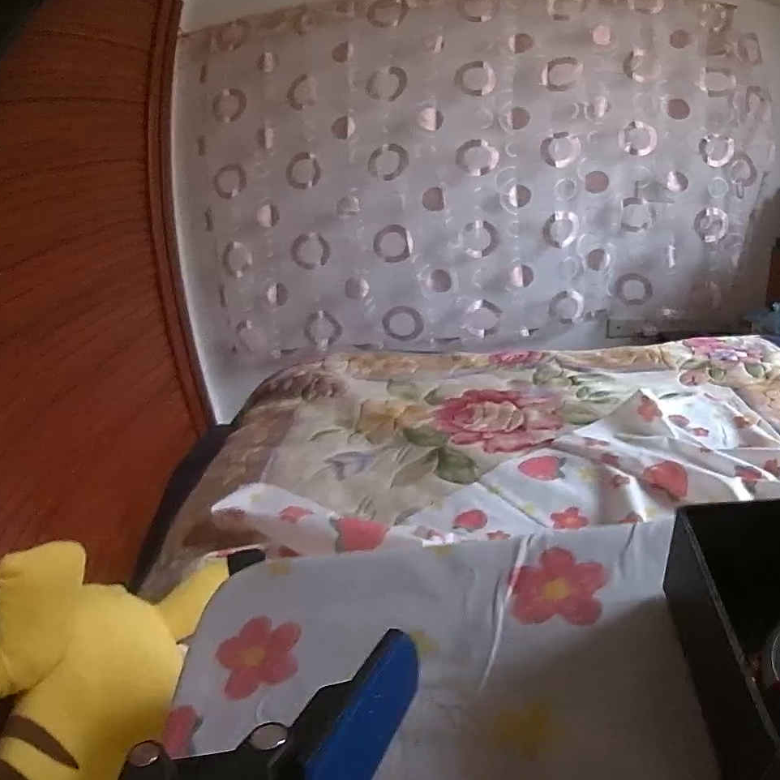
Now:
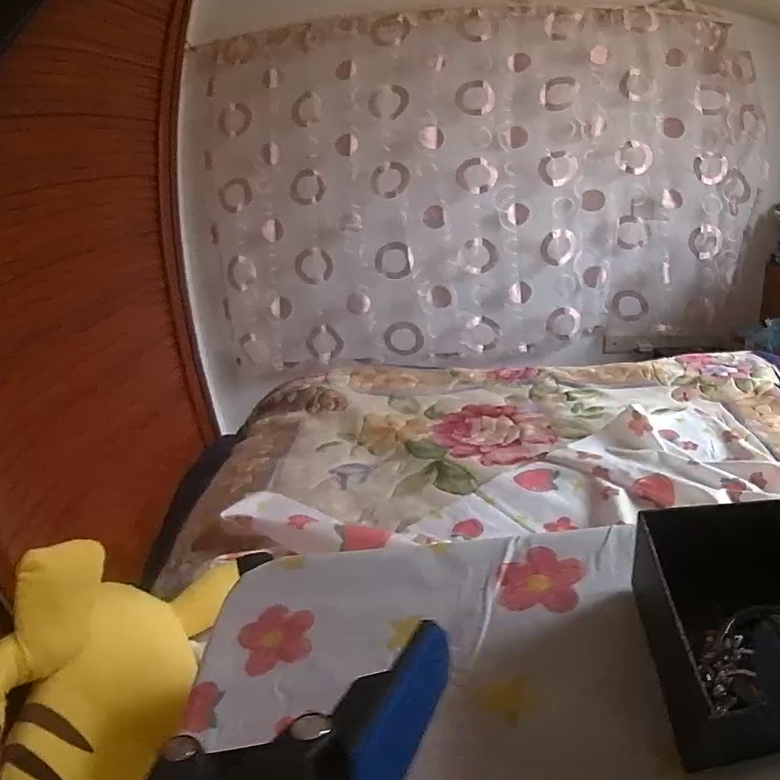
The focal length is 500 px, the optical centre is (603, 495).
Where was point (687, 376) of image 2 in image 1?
[696, 360]
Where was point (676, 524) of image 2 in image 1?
[718, 523]
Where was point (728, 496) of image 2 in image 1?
[743, 485]
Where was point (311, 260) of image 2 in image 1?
[308, 245]
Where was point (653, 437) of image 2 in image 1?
[663, 423]
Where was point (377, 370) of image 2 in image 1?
[376, 356]
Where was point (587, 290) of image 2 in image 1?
[591, 273]
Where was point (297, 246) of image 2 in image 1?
[293, 232]
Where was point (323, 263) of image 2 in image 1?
[320, 248]
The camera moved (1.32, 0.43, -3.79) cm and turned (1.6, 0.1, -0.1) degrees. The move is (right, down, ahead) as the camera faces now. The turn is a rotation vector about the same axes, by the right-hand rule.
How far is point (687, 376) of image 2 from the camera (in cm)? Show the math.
Same point in image 1: (696, 360)
Lens distortion: small
Without the rotation = (696, 360) rotated by (-1.6, -0.1, 0.1) degrees = (695, 375)
Shift in x = 695 - 687 = 8 px, too small to triangulate
Depth: about 127.5 cm
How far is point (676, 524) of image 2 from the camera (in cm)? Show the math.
Same point in image 1: (718, 523)
Lens distortion: small
Without the rotation = (718, 523) rotated by (-1.6, -0.1, 0.1) degrees = (717, 537)
Shift in x = 717 - 676 = 41 px
Pixels from centre = 717 - 603 = 114 px
Depth = (focal length * move right - pixels from centre * move ahead) / shift = (500 * 1.32 - 114 * (-3.79)) / 41 = (660 - (-432.06)) / 41 = 1092.06 / 41 = 26.6 cm
